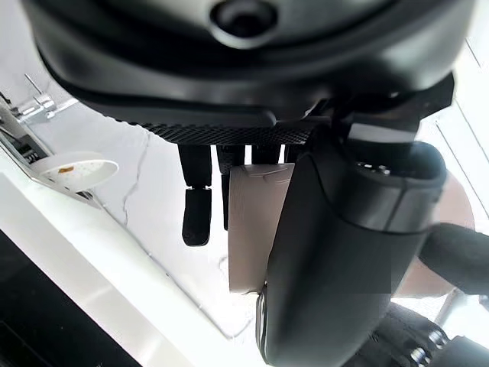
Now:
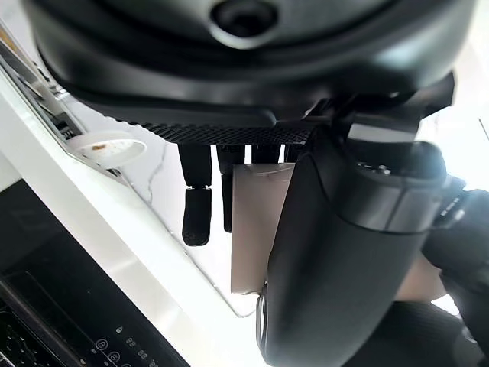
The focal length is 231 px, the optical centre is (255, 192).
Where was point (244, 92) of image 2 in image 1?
on the gripper
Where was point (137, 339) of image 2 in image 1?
out of view
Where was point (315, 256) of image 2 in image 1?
on the gripper
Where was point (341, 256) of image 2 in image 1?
on the gripper
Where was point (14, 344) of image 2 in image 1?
out of view
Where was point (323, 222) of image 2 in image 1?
on the gripper
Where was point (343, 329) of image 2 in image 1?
on the gripper
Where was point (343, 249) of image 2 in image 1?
on the gripper
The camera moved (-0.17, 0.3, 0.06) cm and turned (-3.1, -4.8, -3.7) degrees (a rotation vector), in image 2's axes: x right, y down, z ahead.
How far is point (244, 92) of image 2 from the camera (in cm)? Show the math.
Same point in image 1: it moves with the camera, so can't triangulate
Estimated depth ≈ 5.3 cm
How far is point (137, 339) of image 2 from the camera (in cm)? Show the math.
Same point in image 1: out of view, so can't triangulate
Estimated depth ≈ 31.9 cm
